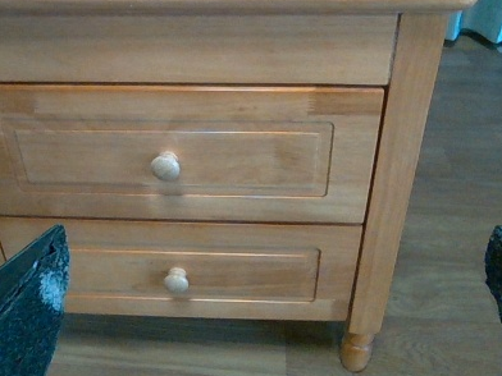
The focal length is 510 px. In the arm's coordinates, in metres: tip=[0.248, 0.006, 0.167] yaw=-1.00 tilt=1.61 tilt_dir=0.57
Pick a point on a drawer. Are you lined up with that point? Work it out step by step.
Drawer: at (273, 155)
Where the gripper would land if it went straight down: below the image
Error right in the image ≈ 0.029 m
Error up in the image ≈ 0.312 m
Image right, in the arm's axes = (cos(yaw), sin(yaw)) = (cos(-1.00), sin(-1.00)) = (0.540, -0.841)
Image up, in the arm's axes = (-sin(yaw), cos(yaw)) = (0.841, 0.540)
Move = error right × image right + error up × image up = 0.029 × (0.540, -0.841) + 0.312 × (0.841, 0.540) = (0.278, 0.144) m
Target = tip + move = (0.248, 0.006) + (0.278, 0.144) = (0.526, 0.150) m
Length of the move = √(0.278² + 0.144²) = 0.313 m
Lined up (within 0.02 m)? 0.313 ≥ 0.02, so no
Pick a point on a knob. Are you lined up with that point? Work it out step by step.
Knob: at (165, 168)
Where the gripper would land if it went straight down: below the image
Error right in the image ≈ -0.066 m
Error up in the image ≈ 0.300 m
Image right, in the arm's axes = (cos(yaw), sin(yaw)) = (cos(-1.00), sin(-1.00)) = (0.540, -0.841)
Image up, in the arm's axes = (-sin(yaw), cos(yaw)) = (0.841, 0.540)
Move = error right × image right + error up × image up = -0.066 × (0.540, -0.841) + 0.300 × (0.841, 0.540) = (0.217, 0.218) m
Target = tip + move = (0.248, 0.006) + (0.217, 0.218) = (0.465, 0.224) m
Length of the move = √(0.217² + 0.218²) = 0.308 m
Lined up (within 0.02 m)? 0.308 ≥ 0.02, so no
